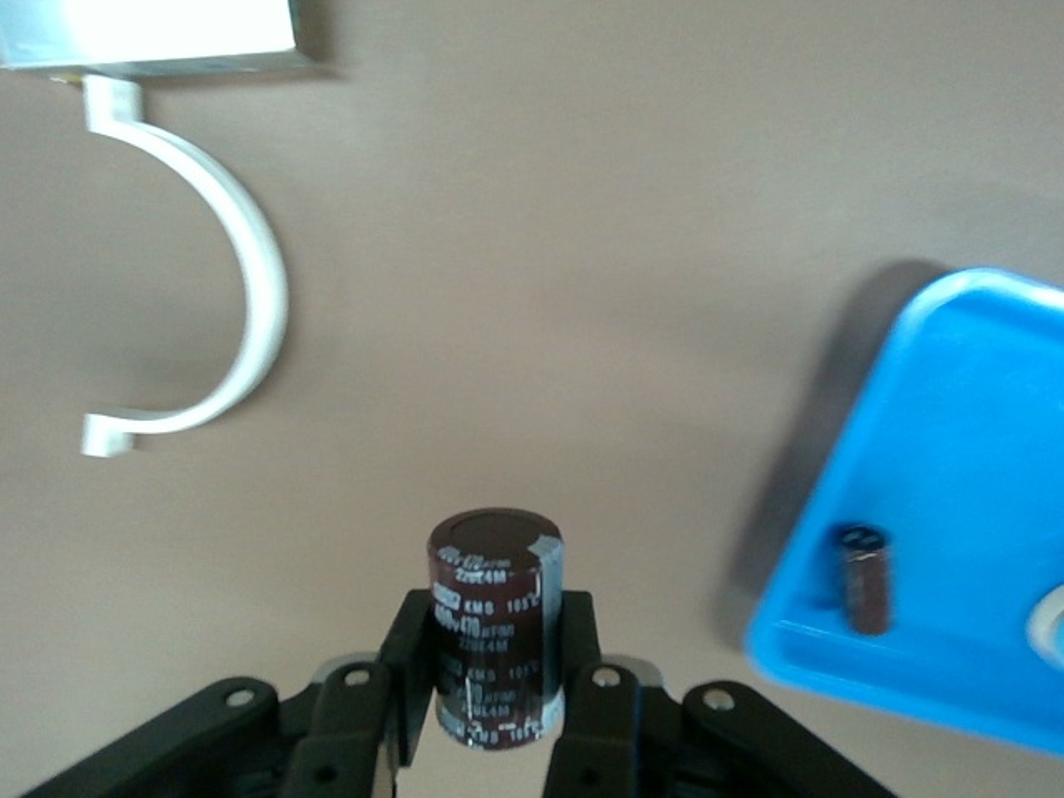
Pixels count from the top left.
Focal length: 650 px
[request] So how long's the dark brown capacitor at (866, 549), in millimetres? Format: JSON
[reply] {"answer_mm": 64}
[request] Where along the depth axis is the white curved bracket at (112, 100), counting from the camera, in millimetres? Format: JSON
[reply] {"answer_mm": 308}
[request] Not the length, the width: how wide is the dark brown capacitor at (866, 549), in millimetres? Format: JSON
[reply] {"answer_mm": 26}
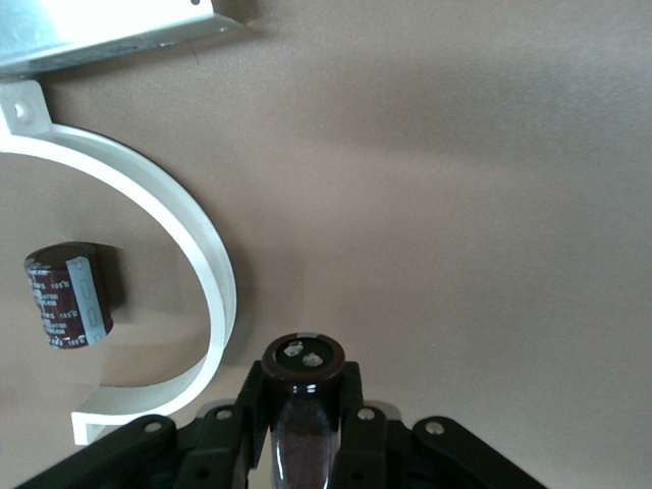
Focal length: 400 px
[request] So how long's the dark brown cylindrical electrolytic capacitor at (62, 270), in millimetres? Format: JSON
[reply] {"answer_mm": 52}
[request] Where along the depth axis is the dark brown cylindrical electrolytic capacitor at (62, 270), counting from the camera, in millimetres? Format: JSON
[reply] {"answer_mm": 178}
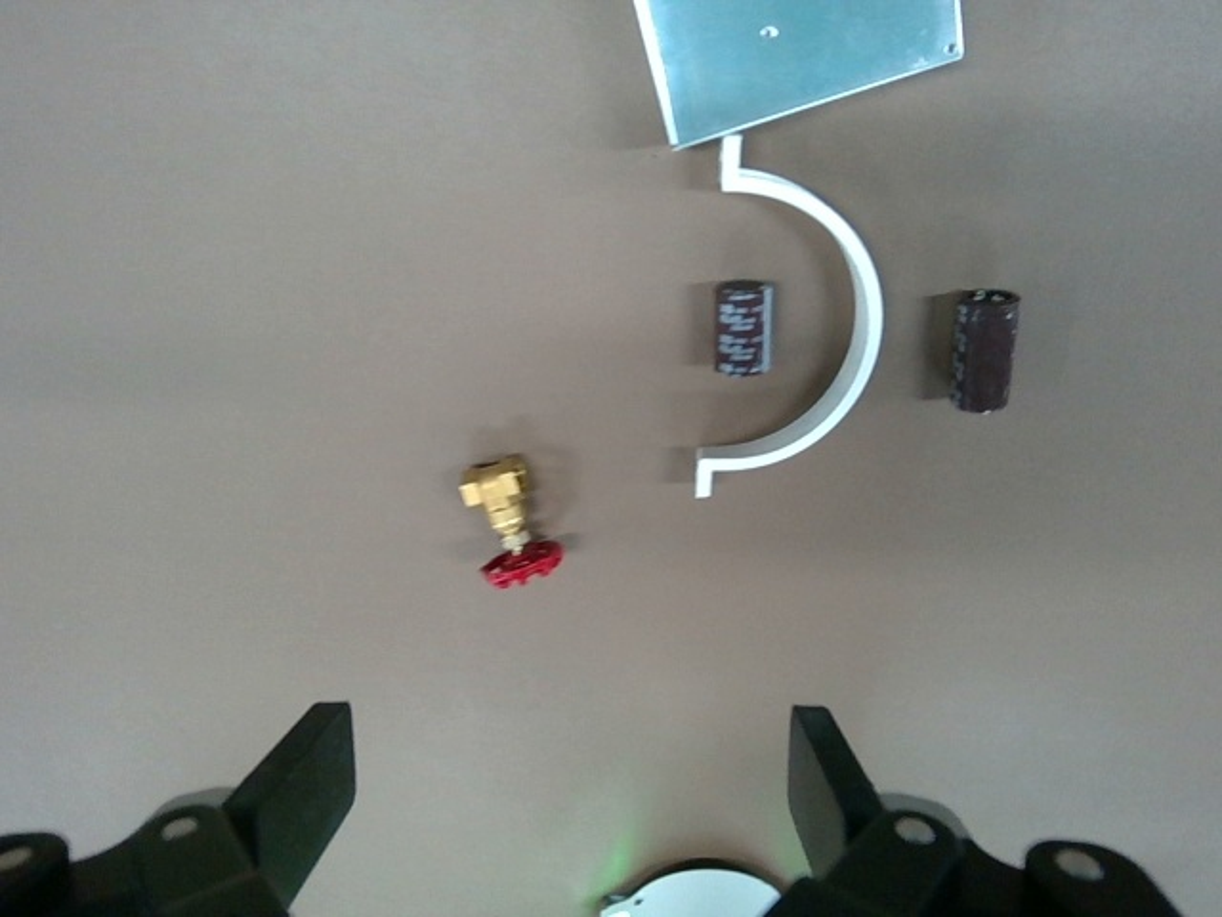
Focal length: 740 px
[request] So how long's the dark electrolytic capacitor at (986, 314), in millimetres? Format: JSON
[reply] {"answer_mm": 66}
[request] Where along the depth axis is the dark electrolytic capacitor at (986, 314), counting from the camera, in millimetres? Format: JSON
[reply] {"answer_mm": 378}
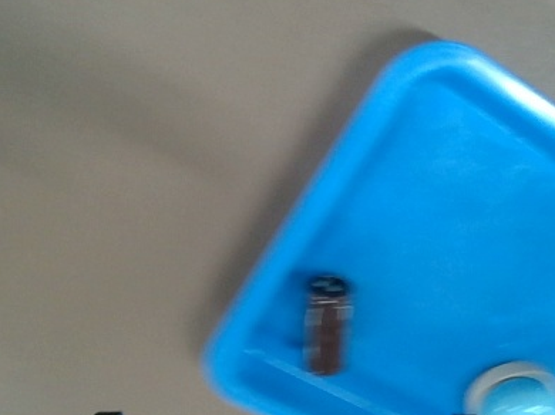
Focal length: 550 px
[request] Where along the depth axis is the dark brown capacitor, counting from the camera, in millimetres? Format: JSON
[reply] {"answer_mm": 339}
